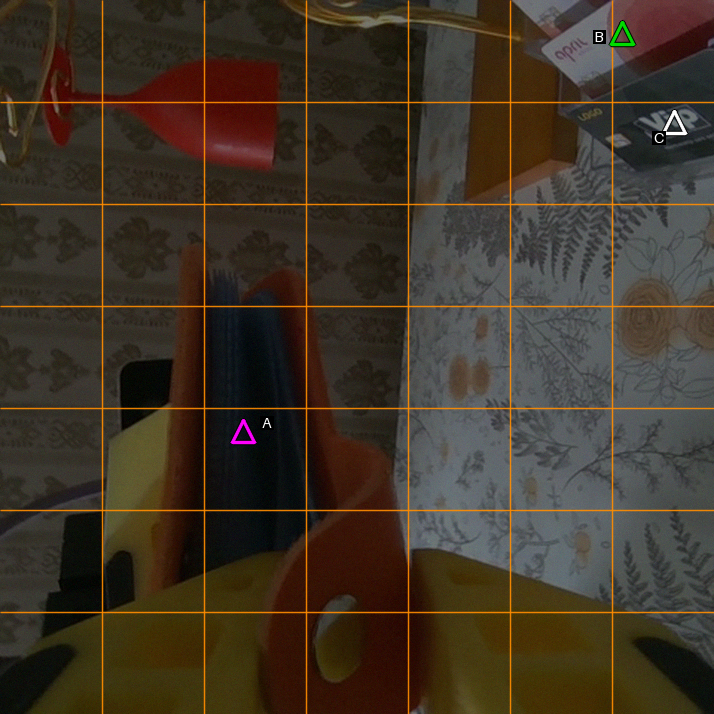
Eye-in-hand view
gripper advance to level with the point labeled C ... 19 cm
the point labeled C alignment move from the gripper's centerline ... Right by 14 cm / up by 6 cm
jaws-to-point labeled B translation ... Right by 11 cm / up by 9 cm / forward by 19 cm
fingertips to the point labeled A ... Left by 2 cm / up by 2 cm / forward by 2 cm
